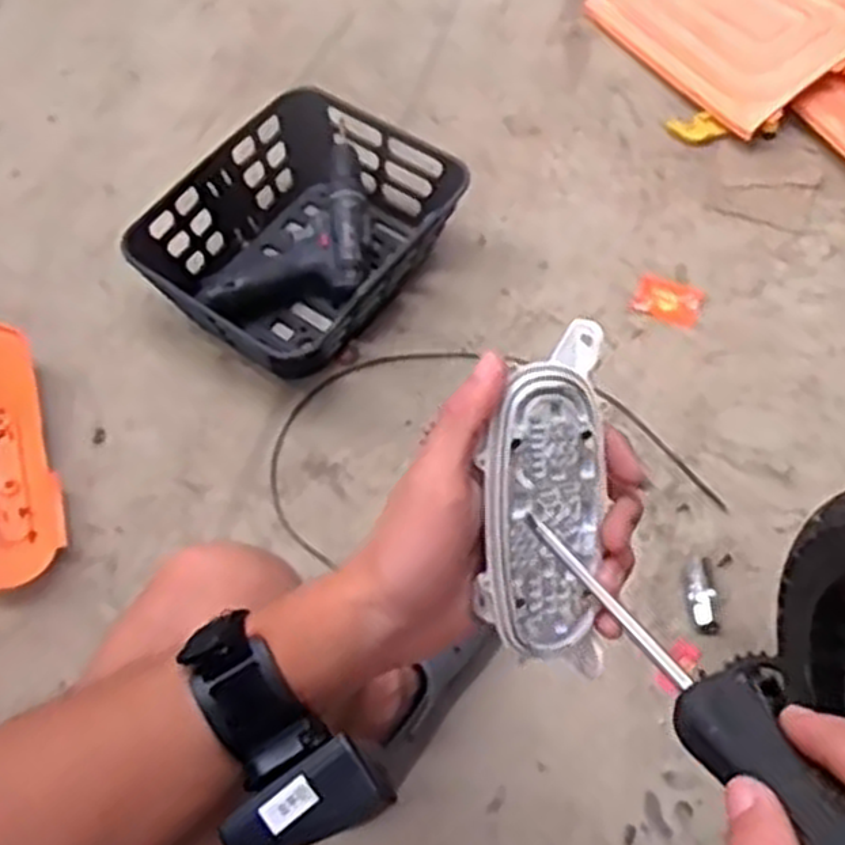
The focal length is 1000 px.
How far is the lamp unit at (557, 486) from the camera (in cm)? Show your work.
Endpoints: (575, 318), (580, 672)
Actual size ≈ 15.1 cm
Apparent size = √((580 − 575)² + (672 − 318)²) = 354 px
Depth = focal length × actual size / apparent size = 1000 × 15.1 / 354 = 42.7 cm
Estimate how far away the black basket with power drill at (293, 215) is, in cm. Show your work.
Endpoints: (396, 127), (206, 330)
Actual size ≈ 30.9 cm
Apparent size = √((396 − 206)² + (330 − 127)²) = 278 px
Depth = focal length × actual size / apparent size = 1000 × 30.9 / 278 = 111.2 cm
